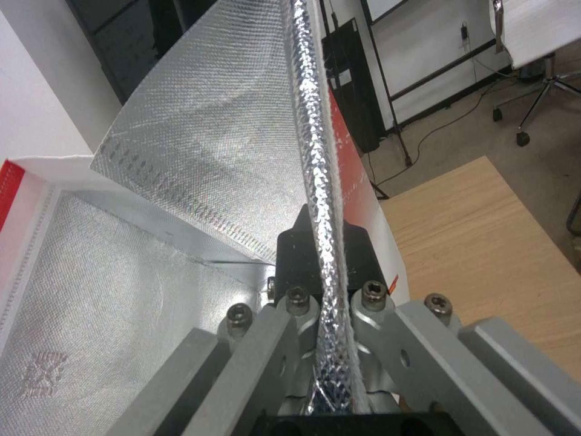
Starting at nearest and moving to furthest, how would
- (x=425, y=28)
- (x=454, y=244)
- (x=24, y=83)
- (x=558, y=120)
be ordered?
(x=454, y=244), (x=24, y=83), (x=558, y=120), (x=425, y=28)

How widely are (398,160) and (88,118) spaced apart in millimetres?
2057

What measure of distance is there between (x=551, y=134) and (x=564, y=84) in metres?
0.342

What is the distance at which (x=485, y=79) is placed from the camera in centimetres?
238.5

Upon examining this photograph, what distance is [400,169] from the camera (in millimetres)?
2188

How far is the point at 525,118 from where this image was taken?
1.847 meters

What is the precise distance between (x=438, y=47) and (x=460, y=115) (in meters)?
0.481

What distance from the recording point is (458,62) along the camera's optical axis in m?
2.339

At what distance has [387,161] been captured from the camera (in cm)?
235.8

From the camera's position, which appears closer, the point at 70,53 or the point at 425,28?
the point at 70,53

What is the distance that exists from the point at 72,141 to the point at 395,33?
238.2 cm

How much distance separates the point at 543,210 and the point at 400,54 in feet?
4.884

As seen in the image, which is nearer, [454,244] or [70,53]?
[454,244]

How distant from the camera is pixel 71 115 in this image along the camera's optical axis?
71.5 cm

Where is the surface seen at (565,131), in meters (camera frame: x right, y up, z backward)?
(1.549, 0.379, -1.642)

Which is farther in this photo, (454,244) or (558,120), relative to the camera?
(558,120)

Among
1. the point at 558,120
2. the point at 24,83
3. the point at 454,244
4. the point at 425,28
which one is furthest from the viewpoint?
the point at 425,28

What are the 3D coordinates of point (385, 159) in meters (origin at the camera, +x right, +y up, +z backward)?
(0.765, 0.372, -2.387)

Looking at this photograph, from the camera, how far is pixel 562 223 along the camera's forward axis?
1301 mm

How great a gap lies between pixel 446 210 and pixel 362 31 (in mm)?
2126

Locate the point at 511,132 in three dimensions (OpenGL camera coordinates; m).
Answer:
(1.403, 0.420, -1.849)

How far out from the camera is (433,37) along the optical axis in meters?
2.356

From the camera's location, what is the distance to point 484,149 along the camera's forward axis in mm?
1877
